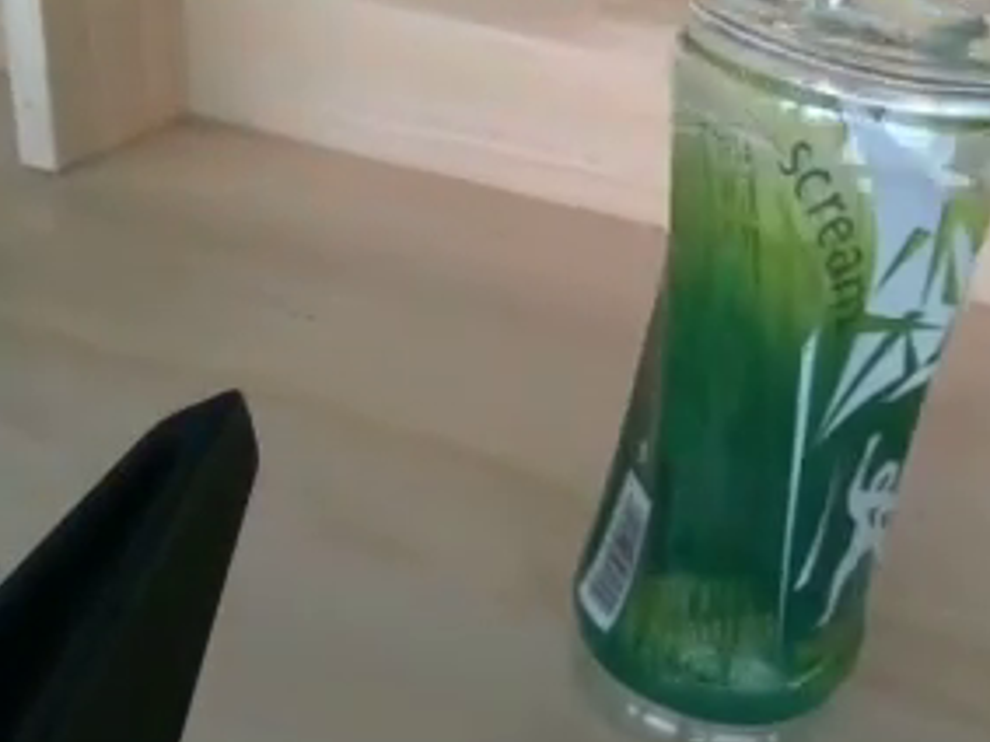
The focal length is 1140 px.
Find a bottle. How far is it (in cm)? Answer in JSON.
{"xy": [816, 407], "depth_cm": 21.5}
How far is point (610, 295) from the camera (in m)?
0.472
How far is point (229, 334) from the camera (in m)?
0.408
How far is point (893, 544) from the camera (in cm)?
35.5
